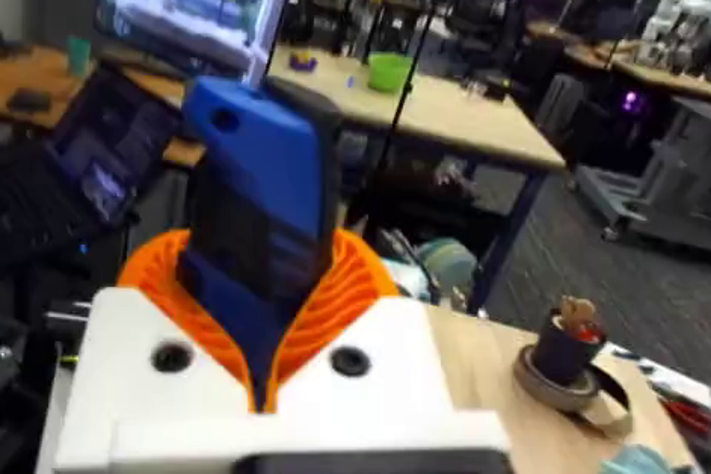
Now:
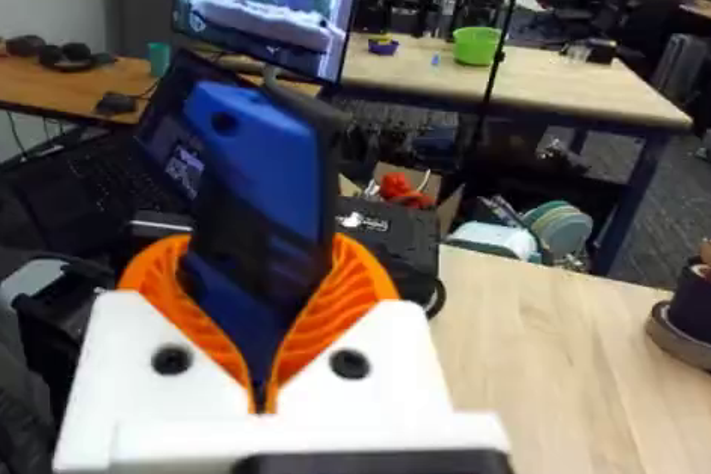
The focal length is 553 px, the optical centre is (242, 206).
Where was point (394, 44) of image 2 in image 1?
[314, 62]
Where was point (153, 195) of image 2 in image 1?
[65, 215]
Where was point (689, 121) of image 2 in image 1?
[563, 162]
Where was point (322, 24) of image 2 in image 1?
[246, 44]
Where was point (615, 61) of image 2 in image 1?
[506, 98]
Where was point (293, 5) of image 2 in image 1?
[220, 21]
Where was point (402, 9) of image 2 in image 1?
[323, 22]
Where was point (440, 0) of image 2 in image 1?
[359, 18]
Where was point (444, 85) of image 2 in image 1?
[357, 108]
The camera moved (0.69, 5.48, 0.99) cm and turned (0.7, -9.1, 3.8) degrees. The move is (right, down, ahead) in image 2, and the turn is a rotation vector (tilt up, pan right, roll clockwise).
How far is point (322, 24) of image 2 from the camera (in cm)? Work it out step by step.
Match in image 1: (246, 44)
Lens distortion: small
Corrected for the turn = (246, 44) rotated by (-0.7, 9.1, -3.8) degrees = (324, 47)
Disparity in y = 47 - 24 = 23 px
Pixels from centre = 47 - 206 = -159 px
Depth = (focal length · move down - pixels from centre · move ahead) / disparity = (553 · 5.48 - (-159) · 0.99) / 23 = (3030.44 - (-157.41)) / 23 = 3187.85 / 23 = 138.6 cm
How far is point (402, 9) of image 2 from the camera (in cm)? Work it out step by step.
Match in image 1: (323, 22)
Lens distortion: small
Corrected for the turn = (323, 22) rotated by (-0.7, 9.1, -3.8) degrees = (402, 15)
Disparity in y = 15 - 9 = 6 px, too small to triangulate
Estimated depth ≈ 450.7 cm
